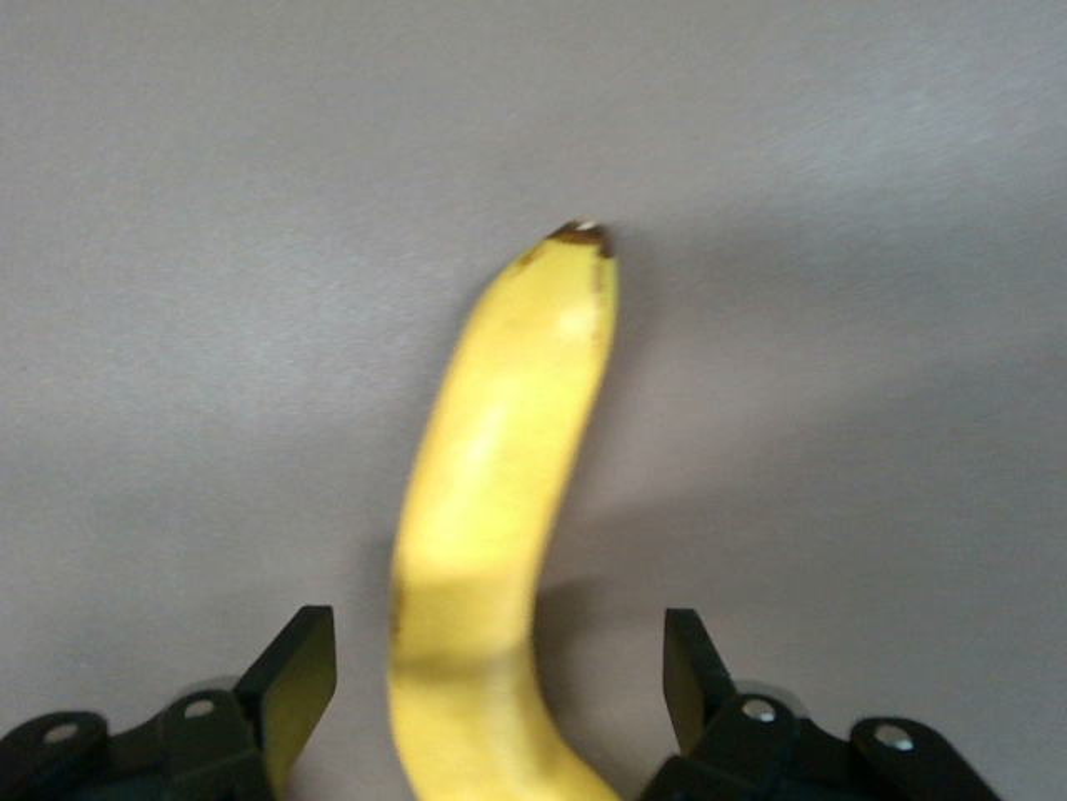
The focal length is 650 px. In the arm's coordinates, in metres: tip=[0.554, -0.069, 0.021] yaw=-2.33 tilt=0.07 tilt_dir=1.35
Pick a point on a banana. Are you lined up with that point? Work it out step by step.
Banana: at (475, 735)
Going straight down, the gripper lands at: (498, 652)
Gap right in the picture ≈ -0.005 m
Gap up in the picture ≈ -0.017 m
Picture right, in the arm's axes = (cos(yaw), sin(yaw)) = (cos(-2.33), sin(-2.33)) = (-0.688, -0.725)
Picture up, in the arm's axes = (-sin(yaw), cos(yaw)) = (0.725, -0.688)
Move = gap right · picture right + gap up · picture up = -0.005 · (-0.688, -0.725) + (-0.017) · (0.725, -0.688) = (-0.009, 0.015) m
Target = tip + move = (0.554, -0.069) + (-0.009, 0.015) = (0.545, -0.054) m
Length of the move = √((-0.009)² + 0.015²) = 0.017 m
Lined up (within 0.02 m)? 0.017 < 0.02, so yes
